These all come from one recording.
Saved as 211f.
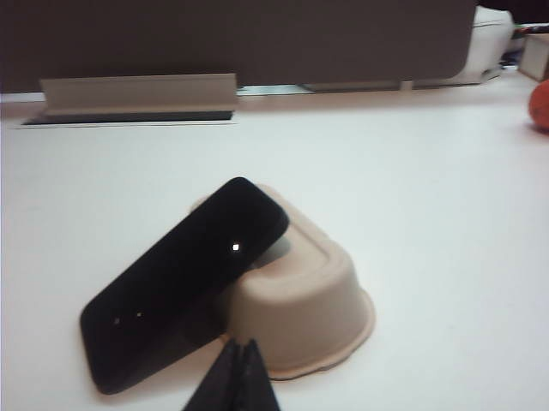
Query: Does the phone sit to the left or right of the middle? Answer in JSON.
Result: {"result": "left"}
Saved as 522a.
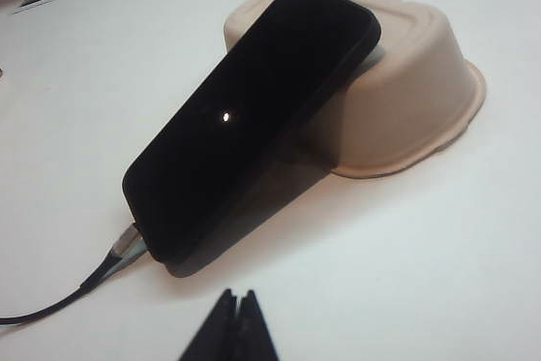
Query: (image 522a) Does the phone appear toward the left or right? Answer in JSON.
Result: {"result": "left"}
